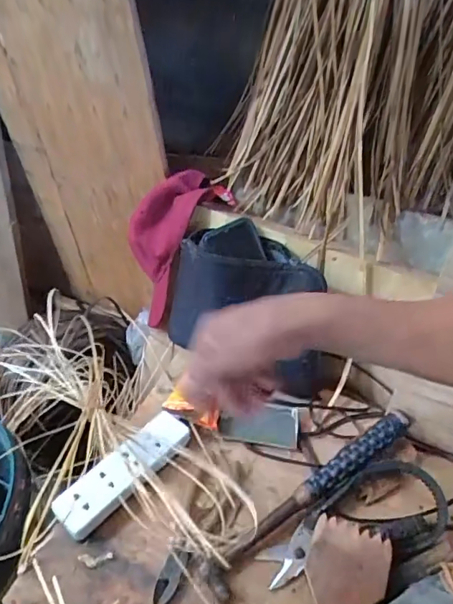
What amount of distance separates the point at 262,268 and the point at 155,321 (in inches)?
10.05

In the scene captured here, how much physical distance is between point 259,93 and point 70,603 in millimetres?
719

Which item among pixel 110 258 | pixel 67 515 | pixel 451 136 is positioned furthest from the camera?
pixel 110 258

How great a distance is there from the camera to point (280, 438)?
59.4 centimetres

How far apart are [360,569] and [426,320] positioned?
0.26 meters

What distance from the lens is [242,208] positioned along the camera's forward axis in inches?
29.41

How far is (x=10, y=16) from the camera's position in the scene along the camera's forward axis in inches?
29.52

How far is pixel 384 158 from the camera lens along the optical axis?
0.68 m

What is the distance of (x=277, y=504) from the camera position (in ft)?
1.76

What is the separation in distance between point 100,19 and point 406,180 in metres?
0.50

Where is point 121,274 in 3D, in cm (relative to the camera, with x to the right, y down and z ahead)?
(-22.3, -5.9, 98.8)

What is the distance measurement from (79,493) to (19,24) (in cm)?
72.3

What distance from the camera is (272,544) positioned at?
50.0 cm

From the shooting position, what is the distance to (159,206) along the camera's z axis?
72.8 centimetres

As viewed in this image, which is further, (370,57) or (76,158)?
(76,158)

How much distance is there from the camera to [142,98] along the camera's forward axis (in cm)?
75.7

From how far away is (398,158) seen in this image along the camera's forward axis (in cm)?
67.2

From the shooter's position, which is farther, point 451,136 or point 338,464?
point 451,136

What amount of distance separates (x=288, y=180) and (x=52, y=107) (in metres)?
0.46

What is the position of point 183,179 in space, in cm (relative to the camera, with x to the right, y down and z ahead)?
(-6.7, -19.0, 72.2)

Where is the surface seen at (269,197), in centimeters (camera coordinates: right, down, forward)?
(6.8, -16.5, 73.8)

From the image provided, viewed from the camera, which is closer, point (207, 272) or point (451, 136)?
point (207, 272)

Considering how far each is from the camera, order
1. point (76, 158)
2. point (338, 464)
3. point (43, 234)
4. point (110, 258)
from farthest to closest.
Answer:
1. point (43, 234)
2. point (110, 258)
3. point (76, 158)
4. point (338, 464)
